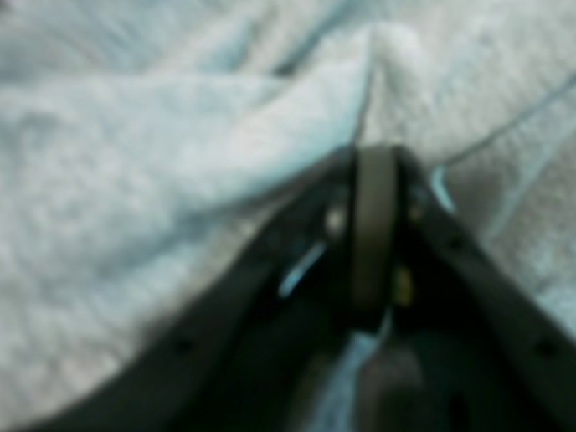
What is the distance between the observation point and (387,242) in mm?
97

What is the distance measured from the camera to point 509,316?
6.6 cm

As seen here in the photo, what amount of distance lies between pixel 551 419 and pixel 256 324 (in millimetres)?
44

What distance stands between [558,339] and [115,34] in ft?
0.39

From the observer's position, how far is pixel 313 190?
0.10 metres

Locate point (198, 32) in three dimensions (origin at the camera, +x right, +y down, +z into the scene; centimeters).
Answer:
(-2.3, -4.9, 12.6)

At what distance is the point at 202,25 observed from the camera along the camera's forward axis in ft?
0.41

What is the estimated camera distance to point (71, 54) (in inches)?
4.63

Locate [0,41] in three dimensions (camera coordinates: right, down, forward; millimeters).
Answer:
(-63, -39, 112)

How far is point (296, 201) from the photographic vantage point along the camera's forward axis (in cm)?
10.0

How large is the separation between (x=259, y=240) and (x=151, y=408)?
0.04m

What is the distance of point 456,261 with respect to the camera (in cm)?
7.7

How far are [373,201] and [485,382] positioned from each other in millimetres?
44

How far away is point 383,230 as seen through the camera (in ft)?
0.32

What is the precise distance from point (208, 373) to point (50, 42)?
0.304 feet

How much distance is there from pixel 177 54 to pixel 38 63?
0.03 metres

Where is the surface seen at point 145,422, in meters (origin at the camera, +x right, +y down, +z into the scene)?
(-0.016, 0.024, 0.056)

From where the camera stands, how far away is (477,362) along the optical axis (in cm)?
6.9
